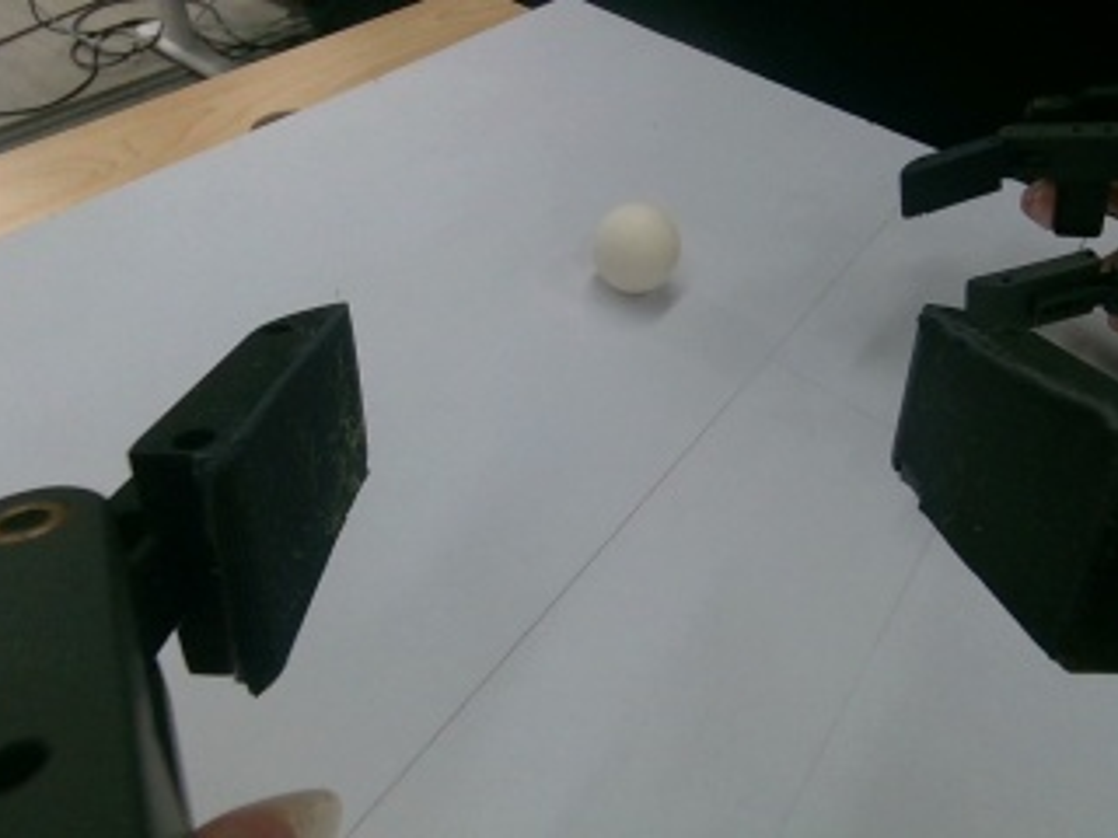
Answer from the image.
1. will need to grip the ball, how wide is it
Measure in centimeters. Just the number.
3.7
